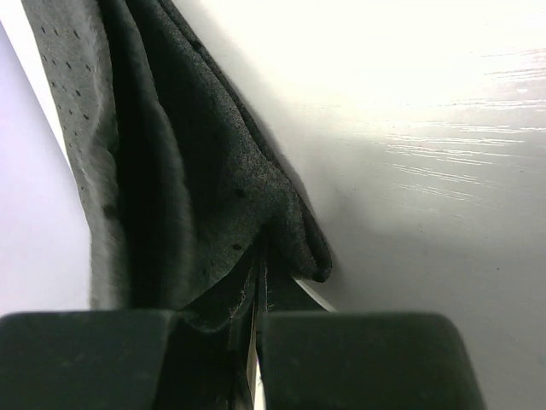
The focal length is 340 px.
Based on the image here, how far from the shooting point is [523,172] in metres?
0.063

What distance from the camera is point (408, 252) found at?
92mm

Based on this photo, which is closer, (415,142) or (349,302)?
(415,142)

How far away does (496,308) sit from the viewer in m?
0.078

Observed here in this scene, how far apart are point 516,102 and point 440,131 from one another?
15 millimetres

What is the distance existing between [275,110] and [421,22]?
5.2 cm

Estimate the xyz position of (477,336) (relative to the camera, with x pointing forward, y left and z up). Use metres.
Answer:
(0.085, -0.052, -0.033)

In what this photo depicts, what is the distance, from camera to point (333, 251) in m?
0.117

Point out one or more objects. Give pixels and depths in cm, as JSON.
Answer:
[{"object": "grey skirt", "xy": [171, 171], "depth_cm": 17.2}]

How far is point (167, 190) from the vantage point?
181mm

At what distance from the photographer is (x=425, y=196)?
8.1 cm

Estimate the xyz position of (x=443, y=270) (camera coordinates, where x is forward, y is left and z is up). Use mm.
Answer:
(85, -43, -16)

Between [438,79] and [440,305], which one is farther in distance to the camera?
[440,305]

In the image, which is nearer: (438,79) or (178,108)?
(438,79)

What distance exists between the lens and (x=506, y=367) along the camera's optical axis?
83mm

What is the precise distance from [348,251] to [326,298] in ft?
0.101

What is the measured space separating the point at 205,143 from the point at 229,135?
0.020 meters

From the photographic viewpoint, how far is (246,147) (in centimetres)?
12.4
